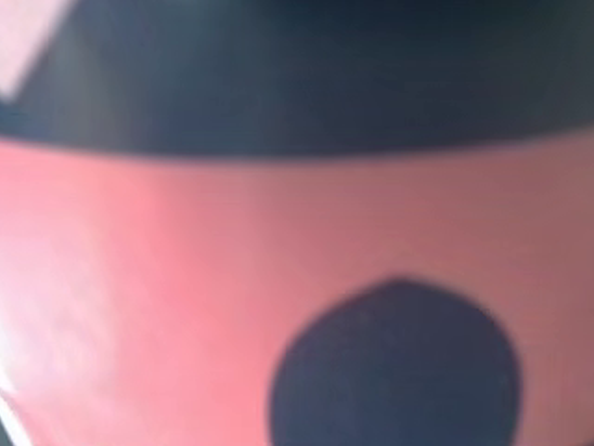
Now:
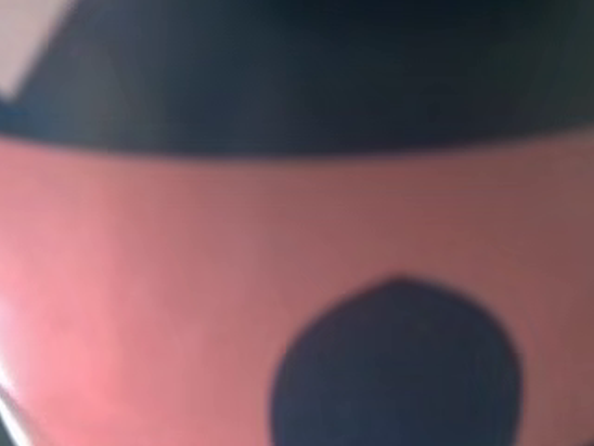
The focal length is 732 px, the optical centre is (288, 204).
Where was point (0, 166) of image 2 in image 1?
moved
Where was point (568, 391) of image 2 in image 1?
moved
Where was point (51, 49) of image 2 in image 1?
moved
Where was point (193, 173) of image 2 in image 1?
moved
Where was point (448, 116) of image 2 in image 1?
moved
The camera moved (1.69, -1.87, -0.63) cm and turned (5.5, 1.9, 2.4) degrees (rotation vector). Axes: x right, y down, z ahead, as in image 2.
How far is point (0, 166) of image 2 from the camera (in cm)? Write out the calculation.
In image 1: it moved, so can't triangulate
Depth by eye ≈ 4.5 cm
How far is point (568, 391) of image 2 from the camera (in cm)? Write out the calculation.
In image 1: it moved, so can't triangulate
Depth by eye ≈ 5.2 cm
